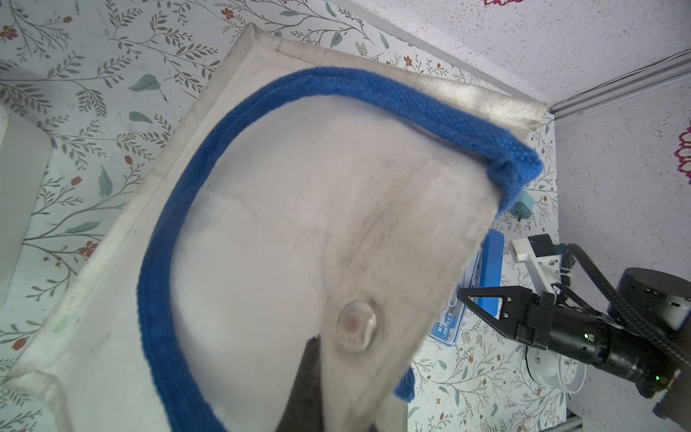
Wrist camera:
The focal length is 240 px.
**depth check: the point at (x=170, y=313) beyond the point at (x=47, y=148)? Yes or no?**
no

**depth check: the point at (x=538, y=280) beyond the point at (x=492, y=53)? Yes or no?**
no

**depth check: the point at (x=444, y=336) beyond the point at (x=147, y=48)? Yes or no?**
yes

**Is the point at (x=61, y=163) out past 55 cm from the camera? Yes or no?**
no

